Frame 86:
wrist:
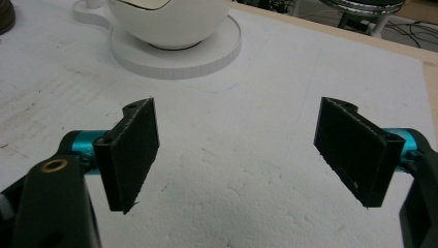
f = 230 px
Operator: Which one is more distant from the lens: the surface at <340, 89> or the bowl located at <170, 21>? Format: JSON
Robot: {"estimate": "surface at <340, 89>"}
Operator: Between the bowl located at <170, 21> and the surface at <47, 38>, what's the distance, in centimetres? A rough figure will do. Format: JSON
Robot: {"estimate_cm": 20}
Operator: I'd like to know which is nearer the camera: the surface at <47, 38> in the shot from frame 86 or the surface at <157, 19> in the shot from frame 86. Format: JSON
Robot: {"estimate": "surface at <157, 19> in the shot from frame 86"}
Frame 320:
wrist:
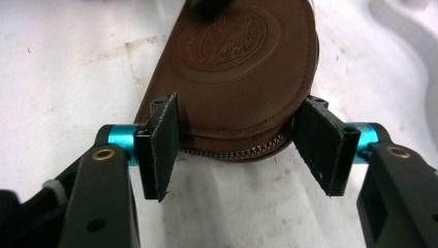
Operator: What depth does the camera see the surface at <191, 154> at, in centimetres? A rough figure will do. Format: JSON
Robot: {"estimate_cm": 12}
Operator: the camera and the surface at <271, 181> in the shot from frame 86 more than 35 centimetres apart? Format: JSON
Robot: {"estimate": false}
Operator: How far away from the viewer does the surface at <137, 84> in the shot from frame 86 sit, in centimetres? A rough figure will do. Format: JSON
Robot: {"estimate_cm": 24}
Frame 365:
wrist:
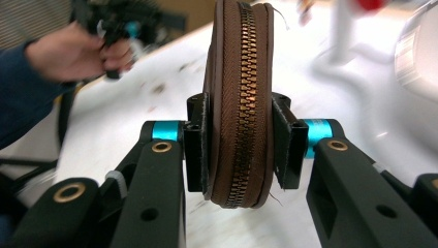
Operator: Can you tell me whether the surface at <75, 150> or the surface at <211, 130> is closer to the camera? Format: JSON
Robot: {"estimate": "surface at <211, 130>"}
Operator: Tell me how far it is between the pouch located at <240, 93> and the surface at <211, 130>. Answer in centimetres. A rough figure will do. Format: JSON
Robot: {"estimate_cm": 2}
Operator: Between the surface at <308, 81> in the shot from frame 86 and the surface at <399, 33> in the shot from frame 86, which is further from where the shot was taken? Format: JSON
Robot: {"estimate": "surface at <399, 33> in the shot from frame 86"}
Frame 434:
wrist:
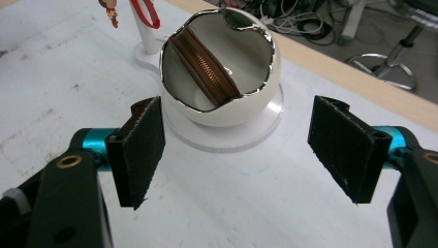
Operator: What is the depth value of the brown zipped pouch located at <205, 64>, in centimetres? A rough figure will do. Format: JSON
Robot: {"estimate_cm": 21}
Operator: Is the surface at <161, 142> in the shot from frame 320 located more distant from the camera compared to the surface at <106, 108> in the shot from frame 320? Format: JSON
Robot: {"estimate": false}
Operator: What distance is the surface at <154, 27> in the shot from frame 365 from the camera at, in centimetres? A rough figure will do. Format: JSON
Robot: {"estimate_cm": 31}
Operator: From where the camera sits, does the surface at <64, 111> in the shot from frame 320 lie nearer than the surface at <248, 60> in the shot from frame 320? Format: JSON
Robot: {"estimate": false}
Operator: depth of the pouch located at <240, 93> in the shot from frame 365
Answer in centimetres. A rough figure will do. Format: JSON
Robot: {"estimate_cm": 9}
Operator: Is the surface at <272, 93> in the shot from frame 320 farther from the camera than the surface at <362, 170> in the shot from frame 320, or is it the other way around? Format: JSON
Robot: {"estimate": "surface at <362, 170> in the shot from frame 320"}
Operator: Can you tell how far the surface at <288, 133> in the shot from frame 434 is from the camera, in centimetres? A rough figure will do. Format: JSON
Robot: {"estimate_cm": 29}
